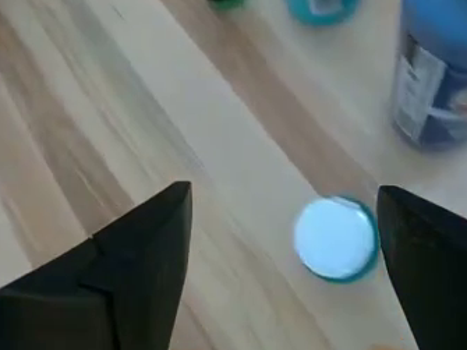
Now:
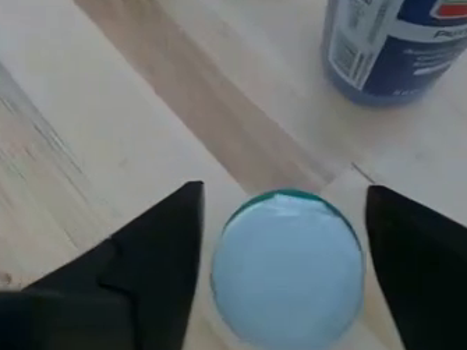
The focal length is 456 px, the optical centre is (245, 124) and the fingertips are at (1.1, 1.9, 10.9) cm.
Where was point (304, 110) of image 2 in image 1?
[371, 147]
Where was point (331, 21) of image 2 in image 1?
[394, 94]
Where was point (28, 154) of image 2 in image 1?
[176, 168]
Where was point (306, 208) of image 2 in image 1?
[350, 206]
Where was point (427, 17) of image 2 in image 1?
[449, 109]
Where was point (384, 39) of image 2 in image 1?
[425, 116]
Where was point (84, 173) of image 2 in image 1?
[213, 184]
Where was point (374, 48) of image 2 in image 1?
[420, 119]
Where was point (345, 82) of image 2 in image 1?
[404, 133]
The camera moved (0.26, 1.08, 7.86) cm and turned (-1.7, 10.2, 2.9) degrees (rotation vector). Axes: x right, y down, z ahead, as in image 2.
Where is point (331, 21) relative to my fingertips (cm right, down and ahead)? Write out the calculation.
Match in image 1: (394, 94)
Lens distortion: small
Corrected for the turn = (394, 94) rotated by (1.7, -10.2, -2.9) degrees = (307, 77)
Parallax in y = 77 - 21 = 56 px
Pixels from centre = 77 - 124 = -47 px
Depth = (focal length * move down - pixels from centre * move ahead) / parallax = (456 * 1.08 - (-47) * 7.86) / 56 = (492.48 - (-369.42)) / 56 = 861.9 / 56 = 15.4 cm
Right of the camera = (x - centre x) * depth / focal length = (331 - 245) * 15.4 / 456 = 2.9 cm
Down from the camera = (y - centre y) * depth / focal length = (21 - 124) * 15.4 / 456 = -3.5 cm
From the fingertips = (right, down, depth) - fingertips = (2.9, -3.5, 15.4) - (1.1, 1.9, 10.9) = (1.8, -5.4, 4.5) cm
Between the fingers? no
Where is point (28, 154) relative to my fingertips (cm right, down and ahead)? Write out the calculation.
Match in image 1: (176, 168)
Lens distortion: small
Corrected for the turn = (176, 168) rotated by (1.7, -10.2, -2.9) degrees = (92, 162)
Parallax in x = 92 - 28 = 64 px
Pixels from centre = 92 - 245 = -153 px
Depth = (focal length * move right - pixels from centre * move ahead) / parallax = (456 * 0.26 - (-153) * 7.86) / 64 = (118.56 - (-1202.58)) / 64 = 1321.14 / 64 = 20.6 cm
Right of the camera = (x - centre x) * depth / focal length = (28 - 245) * 20.6 / 456 = -9.8 cm
Down from the camera = (y - centre y) * depth / focal length = (154 - 124) * 20.6 / 456 = 1.4 cm
From the fingertips = (right, down, depth) - fingertips = (-9.8, 1.4, 20.6) - (1.1, 1.9, 10.9) = (-10.9, -0.5, 9.7) cm
Between the fingers? no
